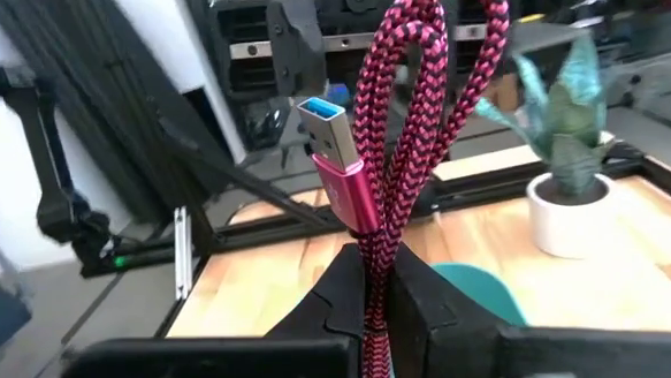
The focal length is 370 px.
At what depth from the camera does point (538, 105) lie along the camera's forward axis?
0.399 meters

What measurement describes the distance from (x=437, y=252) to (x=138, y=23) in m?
3.398

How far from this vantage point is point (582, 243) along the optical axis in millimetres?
445

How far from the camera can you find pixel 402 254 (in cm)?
9.4

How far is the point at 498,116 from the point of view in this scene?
1.438ft

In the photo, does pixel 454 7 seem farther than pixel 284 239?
No

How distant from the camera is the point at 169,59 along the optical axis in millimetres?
3201

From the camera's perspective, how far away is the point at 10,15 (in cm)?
224.0

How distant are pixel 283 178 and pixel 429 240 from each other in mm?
2586

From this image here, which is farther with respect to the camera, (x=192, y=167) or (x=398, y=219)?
(x=192, y=167)

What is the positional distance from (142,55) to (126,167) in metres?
0.861

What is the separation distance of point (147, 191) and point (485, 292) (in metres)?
2.943

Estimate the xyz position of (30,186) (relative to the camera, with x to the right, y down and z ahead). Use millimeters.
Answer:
(-2150, -19, 2587)

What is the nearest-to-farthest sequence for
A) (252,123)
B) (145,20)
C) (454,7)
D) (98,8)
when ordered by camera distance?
(454,7) → (98,8) → (145,20) → (252,123)

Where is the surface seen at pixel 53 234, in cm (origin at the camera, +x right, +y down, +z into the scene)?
(-52.0, 8.4, 67.7)

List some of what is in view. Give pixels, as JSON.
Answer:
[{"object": "magenta-red cable", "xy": [403, 159]}]

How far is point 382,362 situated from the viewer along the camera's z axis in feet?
0.308

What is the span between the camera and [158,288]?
66.5 centimetres
